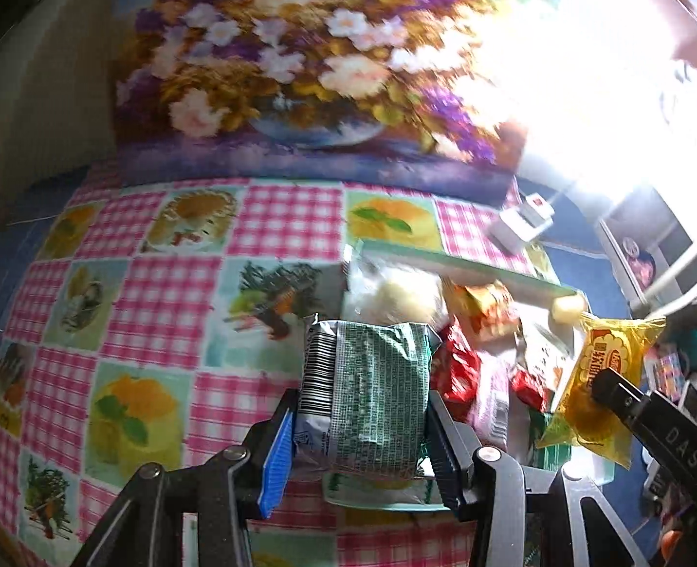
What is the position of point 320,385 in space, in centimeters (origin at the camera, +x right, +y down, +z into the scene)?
(-1.0, 3.6, 10.3)

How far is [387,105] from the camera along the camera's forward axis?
1.033 ft

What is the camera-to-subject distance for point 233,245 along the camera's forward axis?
305 millimetres

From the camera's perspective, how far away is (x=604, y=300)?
1.083ft

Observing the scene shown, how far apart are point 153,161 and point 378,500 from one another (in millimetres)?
486

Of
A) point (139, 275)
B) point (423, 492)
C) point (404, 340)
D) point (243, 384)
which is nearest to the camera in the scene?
point (404, 340)

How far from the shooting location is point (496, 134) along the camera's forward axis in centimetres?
32.7

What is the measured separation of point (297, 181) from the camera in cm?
37.8

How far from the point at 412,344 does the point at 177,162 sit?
0.408 m

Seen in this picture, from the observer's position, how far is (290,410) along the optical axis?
0.311 feet

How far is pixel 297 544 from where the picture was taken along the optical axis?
0.155 metres

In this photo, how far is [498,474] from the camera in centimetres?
5.6

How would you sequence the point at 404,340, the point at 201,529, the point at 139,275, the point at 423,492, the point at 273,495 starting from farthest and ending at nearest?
the point at 139,275
the point at 423,492
the point at 404,340
the point at 273,495
the point at 201,529

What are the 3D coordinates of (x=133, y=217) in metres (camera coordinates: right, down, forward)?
(-0.290, -0.098, 0.323)

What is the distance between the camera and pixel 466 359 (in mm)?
172

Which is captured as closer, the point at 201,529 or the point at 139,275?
the point at 201,529

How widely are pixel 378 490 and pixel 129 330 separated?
10.63 inches

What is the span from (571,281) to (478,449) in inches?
15.36

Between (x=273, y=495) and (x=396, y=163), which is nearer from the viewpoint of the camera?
(x=273, y=495)

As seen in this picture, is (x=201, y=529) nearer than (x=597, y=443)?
Yes

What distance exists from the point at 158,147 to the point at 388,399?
436mm

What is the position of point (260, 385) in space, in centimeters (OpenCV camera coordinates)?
(-7.3, 8.1, 22.7)

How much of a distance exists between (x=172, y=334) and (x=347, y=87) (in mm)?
327
